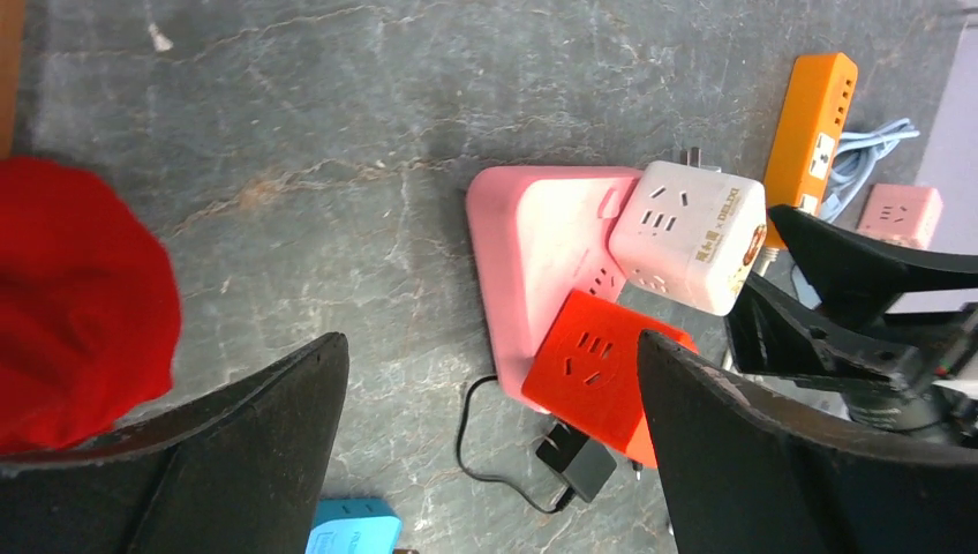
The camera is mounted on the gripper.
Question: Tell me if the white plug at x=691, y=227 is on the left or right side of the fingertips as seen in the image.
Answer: right

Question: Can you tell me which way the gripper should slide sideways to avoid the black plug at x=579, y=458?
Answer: left

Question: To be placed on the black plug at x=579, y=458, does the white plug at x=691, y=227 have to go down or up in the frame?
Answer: down

